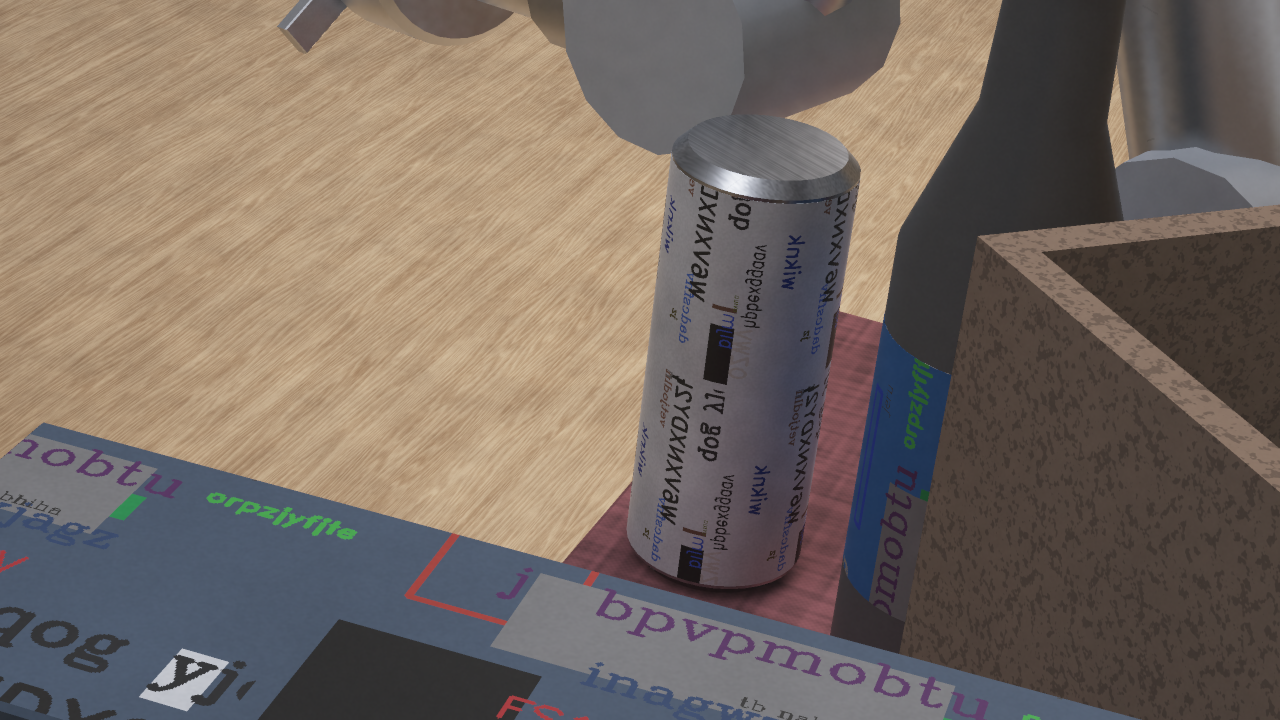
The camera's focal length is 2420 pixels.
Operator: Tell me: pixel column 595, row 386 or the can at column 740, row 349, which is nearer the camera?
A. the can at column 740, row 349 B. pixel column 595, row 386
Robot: A
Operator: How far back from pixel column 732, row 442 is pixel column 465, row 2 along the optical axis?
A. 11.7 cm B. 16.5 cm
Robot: B
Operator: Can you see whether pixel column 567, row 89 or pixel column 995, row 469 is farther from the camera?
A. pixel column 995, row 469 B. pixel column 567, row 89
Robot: B
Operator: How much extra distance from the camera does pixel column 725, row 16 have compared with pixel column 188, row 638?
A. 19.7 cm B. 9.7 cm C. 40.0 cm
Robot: C
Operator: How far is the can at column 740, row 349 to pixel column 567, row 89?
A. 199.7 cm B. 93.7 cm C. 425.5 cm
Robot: A
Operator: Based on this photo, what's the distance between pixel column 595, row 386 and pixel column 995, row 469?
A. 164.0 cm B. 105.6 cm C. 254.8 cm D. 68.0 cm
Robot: A
